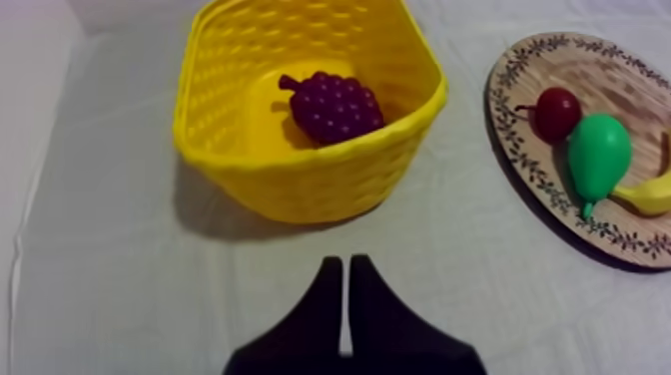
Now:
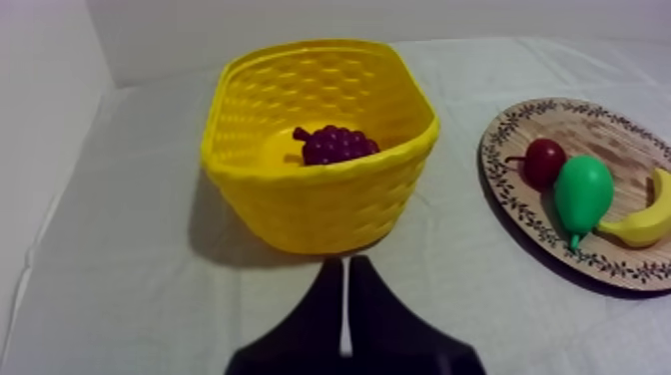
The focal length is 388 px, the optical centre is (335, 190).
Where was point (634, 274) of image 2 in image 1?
[645, 248]
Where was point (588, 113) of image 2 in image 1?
[602, 52]
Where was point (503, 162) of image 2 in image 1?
[513, 110]
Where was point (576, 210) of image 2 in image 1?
[591, 177]
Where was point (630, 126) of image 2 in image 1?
[646, 70]
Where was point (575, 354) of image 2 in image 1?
[580, 333]
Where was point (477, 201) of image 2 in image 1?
[484, 156]
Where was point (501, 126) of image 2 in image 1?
[509, 64]
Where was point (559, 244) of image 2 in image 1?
[571, 211]
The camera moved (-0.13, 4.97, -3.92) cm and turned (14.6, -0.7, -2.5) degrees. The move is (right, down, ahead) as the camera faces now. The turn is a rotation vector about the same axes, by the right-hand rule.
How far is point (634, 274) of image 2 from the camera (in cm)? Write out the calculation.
Same point in image 1: (645, 248)
Lens distortion: too large to triangulate
Estimated depth: about 28.0 cm
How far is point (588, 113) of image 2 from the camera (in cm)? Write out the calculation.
Same point in image 1: (602, 52)
Lens distortion: too large to triangulate
Estimated depth: about 46.9 cm
